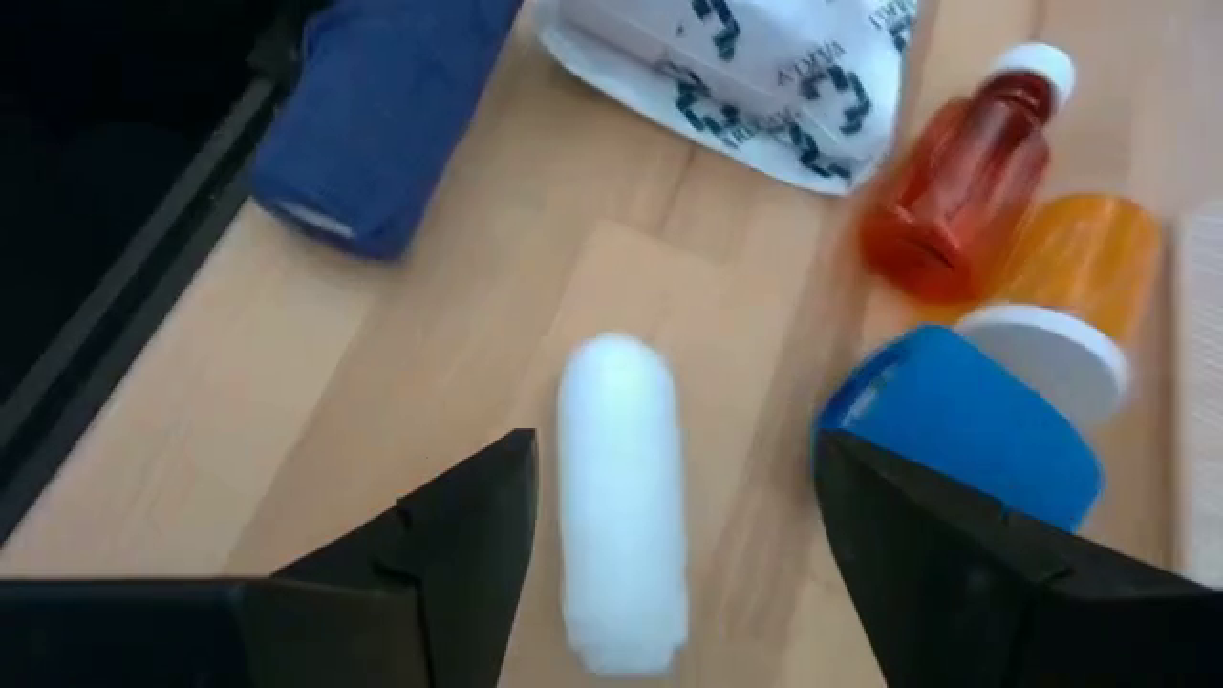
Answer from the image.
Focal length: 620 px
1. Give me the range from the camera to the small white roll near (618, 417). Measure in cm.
14.9 cm.
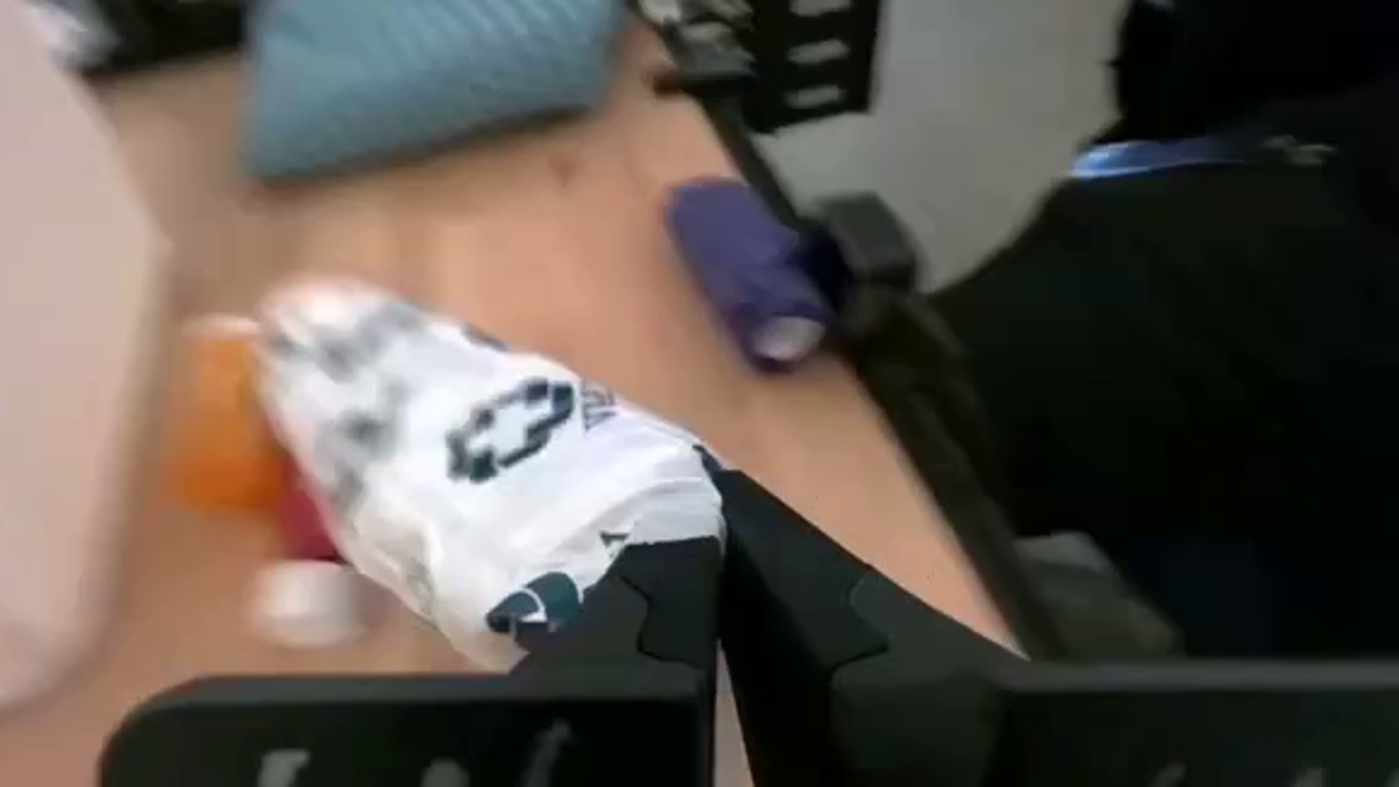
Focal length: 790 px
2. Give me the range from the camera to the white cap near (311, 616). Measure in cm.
25.8 cm.
